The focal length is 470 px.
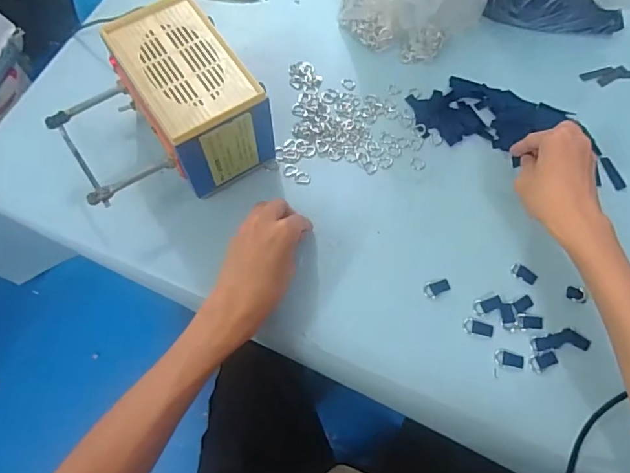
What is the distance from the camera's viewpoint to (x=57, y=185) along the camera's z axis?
558mm

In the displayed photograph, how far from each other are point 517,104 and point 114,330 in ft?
3.93

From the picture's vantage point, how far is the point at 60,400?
1.28 metres

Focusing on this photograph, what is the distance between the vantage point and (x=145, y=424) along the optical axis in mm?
405

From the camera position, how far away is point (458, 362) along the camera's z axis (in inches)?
19.75

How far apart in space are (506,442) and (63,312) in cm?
123.6

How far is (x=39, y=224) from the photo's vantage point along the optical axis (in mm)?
564

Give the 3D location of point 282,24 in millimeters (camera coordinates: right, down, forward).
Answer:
(-47, -311, 693)

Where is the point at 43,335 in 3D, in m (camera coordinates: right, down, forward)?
(-0.753, 0.274, 1.295)

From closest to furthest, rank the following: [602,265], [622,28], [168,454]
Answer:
[602,265] < [622,28] < [168,454]

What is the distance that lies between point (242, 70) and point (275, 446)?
0.49 meters

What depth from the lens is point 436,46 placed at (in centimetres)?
65.3

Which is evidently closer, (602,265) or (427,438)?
(602,265)

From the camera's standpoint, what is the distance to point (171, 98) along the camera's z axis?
48.6 cm

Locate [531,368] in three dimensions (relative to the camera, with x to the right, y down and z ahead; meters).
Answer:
(0.229, 0.140, 0.492)

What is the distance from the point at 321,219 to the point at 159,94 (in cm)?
22.5

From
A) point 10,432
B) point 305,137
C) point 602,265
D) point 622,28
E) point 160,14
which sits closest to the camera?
point 602,265

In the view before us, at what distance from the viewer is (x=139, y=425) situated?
0.40 meters

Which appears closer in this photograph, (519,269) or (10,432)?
(519,269)

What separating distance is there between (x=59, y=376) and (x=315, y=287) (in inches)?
42.85

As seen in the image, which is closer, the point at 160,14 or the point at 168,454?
the point at 160,14

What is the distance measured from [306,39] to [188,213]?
0.31 metres

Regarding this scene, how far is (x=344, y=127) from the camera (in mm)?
617
